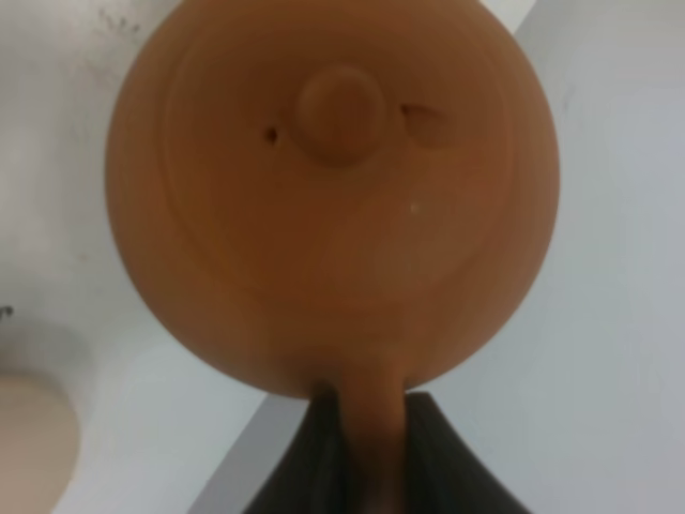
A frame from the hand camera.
[INFO] the spot at pixel (x=506, y=412) camera distance: 37.8 centimeters
[INFO] d(the spot at pixel (x=585, y=125), the spot at pixel (x=572, y=214)): 4.9 centimeters
[INFO] the spot at pixel (x=572, y=214) observed depth: 36.5 centimeters
[INFO] the spot at pixel (x=61, y=82) z-depth: 18.1 centimeters
[INFO] the spot at pixel (x=534, y=321) distance from the spot at pixel (x=642, y=459): 9.6 centimeters
[INFO] lens-to-spot at pixel (x=585, y=125) distance: 36.2 centimeters
[INFO] the spot at pixel (x=642, y=459) z distance from camera: 36.7 centimeters
